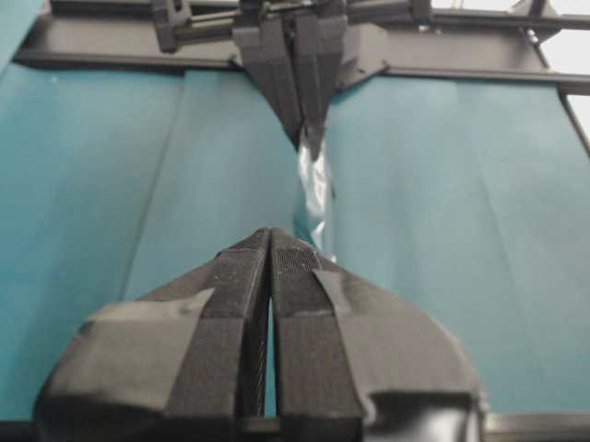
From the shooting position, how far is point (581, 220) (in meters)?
0.563

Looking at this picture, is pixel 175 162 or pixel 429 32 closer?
pixel 175 162

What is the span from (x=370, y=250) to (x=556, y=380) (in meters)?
0.180

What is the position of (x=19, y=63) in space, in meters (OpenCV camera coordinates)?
(-0.338, -0.197, 0.747)

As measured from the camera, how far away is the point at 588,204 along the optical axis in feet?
1.902

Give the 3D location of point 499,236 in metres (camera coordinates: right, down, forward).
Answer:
(0.200, 0.018, 0.544)

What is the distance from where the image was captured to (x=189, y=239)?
531 mm

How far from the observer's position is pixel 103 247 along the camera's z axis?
522 mm

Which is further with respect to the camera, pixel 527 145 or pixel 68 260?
pixel 527 145

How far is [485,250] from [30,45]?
2.083 feet

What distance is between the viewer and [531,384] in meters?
0.433

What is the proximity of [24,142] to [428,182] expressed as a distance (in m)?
0.429

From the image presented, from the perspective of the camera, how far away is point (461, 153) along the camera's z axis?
633mm

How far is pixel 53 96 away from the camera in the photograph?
0.694m

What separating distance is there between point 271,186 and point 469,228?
194 millimetres

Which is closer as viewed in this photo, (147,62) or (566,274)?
(566,274)

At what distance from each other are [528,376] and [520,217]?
17.8 centimetres

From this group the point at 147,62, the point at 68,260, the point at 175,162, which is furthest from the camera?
the point at 147,62

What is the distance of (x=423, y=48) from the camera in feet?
2.635

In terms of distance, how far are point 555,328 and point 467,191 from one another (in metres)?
0.169

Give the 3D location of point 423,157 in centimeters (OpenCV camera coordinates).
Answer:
(14.9, -6.4, 62.6)

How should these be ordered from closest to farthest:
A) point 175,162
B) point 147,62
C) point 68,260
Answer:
1. point 68,260
2. point 175,162
3. point 147,62

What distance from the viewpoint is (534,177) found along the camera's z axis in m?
0.608
